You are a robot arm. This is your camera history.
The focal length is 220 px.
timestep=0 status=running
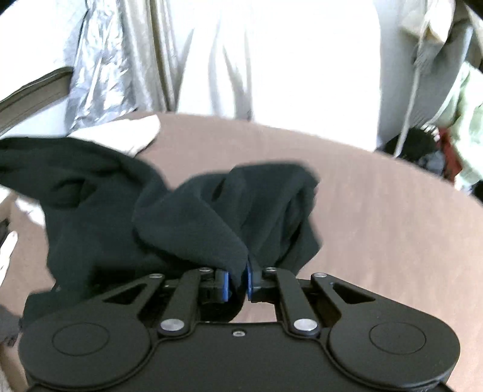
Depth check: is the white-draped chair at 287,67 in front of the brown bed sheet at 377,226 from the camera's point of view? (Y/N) N
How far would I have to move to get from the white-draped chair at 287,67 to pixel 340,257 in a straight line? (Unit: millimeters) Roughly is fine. 630 millimeters
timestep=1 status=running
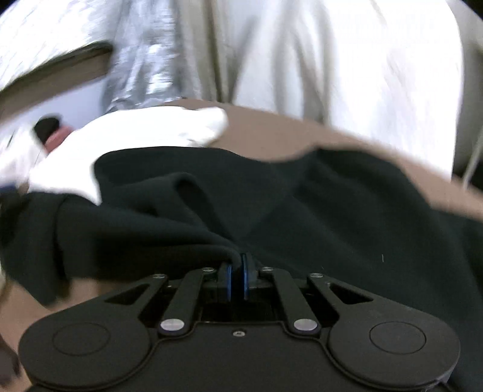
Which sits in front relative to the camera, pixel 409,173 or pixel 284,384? Pixel 284,384
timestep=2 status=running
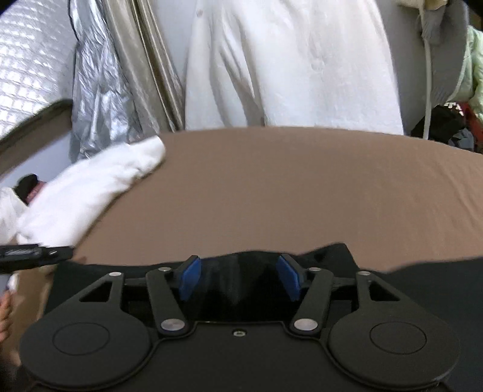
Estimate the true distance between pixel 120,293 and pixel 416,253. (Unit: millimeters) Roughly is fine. 277 millimeters
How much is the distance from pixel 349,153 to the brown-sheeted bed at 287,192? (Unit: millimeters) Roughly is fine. 176 millimeters
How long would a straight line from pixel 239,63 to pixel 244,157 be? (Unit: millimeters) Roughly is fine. 422 millimeters
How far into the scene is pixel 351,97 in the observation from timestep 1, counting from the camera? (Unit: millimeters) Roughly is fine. 508 millimeters
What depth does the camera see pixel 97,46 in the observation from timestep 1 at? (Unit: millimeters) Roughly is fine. 561 millimeters
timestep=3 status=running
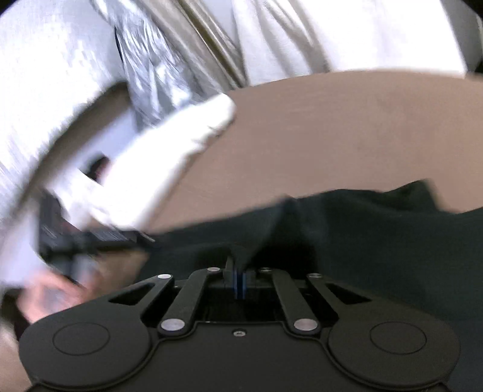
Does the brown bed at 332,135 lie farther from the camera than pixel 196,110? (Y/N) N
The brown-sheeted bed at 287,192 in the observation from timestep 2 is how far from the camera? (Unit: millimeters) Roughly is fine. 340 millimeters
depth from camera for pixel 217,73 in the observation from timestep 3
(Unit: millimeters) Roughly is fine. 1054 millimeters
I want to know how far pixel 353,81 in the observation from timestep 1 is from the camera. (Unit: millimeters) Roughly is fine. 487 millimeters
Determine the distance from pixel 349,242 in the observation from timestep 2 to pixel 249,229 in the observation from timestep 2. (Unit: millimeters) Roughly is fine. 126 millimeters
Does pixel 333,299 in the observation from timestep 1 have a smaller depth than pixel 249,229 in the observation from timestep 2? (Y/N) Y
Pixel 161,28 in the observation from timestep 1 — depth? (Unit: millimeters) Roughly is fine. 671 millimeters
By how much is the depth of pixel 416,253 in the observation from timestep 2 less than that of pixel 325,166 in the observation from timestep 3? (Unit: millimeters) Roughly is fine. 79 millimeters
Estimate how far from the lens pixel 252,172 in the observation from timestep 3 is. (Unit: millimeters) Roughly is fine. 350 millimeters
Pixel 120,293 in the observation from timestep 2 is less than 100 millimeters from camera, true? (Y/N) Y
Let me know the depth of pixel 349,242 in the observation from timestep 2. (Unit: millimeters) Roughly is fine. 240 millimeters
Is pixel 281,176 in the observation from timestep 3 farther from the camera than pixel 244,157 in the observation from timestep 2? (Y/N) N
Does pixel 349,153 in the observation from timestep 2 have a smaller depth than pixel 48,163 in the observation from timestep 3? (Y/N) Y
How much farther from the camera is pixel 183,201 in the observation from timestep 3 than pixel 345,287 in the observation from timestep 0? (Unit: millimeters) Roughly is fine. 319 millimeters
